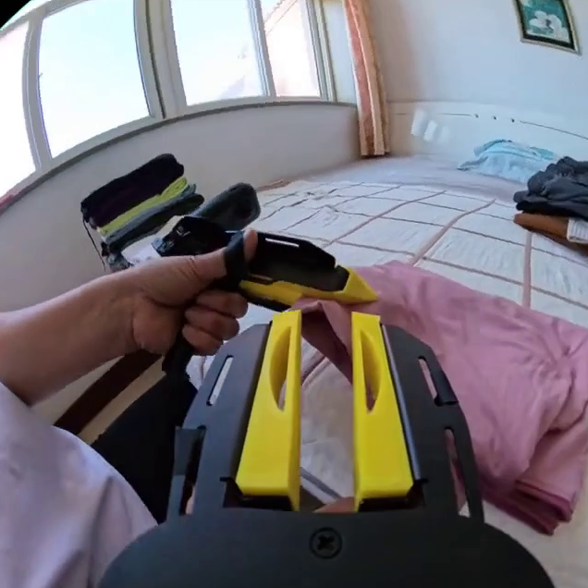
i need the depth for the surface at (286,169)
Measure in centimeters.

Approx. 167.0 cm.

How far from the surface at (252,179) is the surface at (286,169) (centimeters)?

Approx. 26.4 cm.

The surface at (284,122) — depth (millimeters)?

Approx. 1580 mm.

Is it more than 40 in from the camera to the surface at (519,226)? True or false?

False.

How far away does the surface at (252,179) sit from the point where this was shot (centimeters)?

Approx. 154.2 cm.

